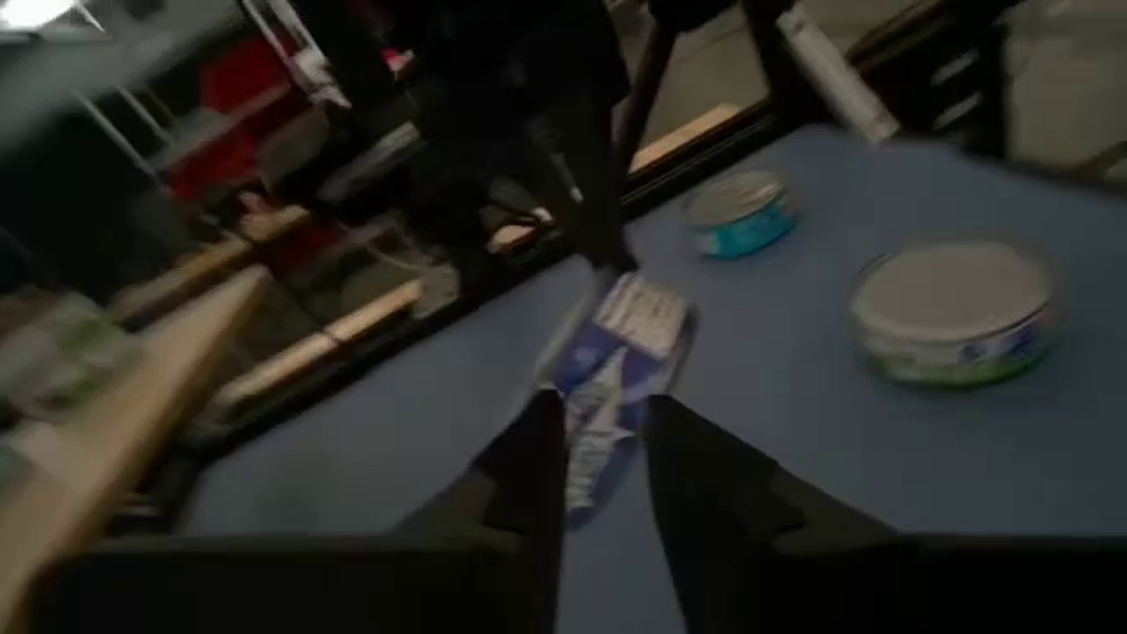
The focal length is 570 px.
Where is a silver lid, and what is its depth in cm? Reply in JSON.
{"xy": [736, 194], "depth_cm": 45.3}
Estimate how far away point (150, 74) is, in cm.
343.8
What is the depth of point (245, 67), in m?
3.362
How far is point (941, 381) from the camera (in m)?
0.261
